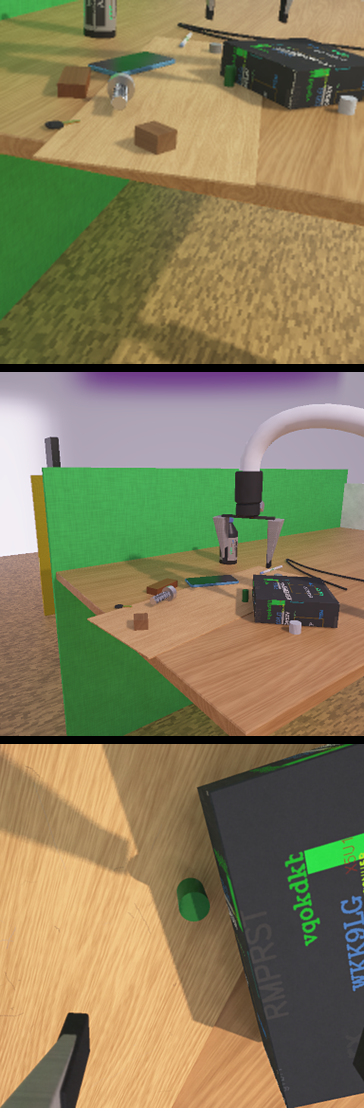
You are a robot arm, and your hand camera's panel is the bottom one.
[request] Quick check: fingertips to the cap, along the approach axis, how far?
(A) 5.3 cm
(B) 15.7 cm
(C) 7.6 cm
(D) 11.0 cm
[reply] C
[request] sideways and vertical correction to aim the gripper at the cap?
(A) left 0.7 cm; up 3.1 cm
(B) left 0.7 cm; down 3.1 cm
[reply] A
